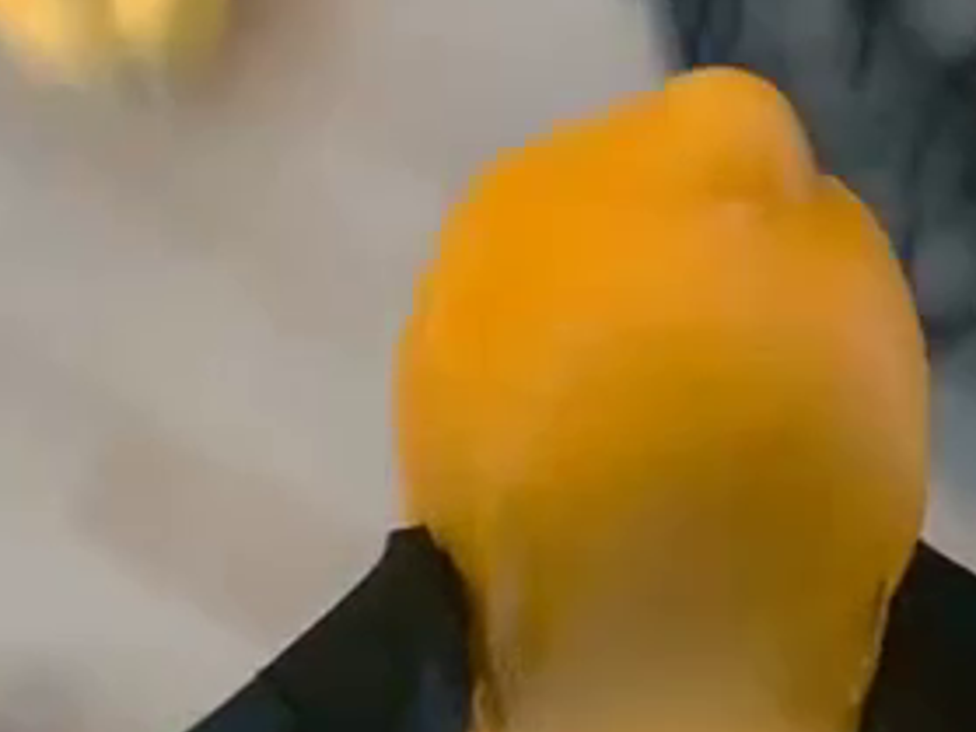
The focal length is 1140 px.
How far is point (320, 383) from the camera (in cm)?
31.7
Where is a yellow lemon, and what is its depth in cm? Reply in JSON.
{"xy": [659, 474], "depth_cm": 8.4}
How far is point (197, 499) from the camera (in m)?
0.328
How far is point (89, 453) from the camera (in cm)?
33.4
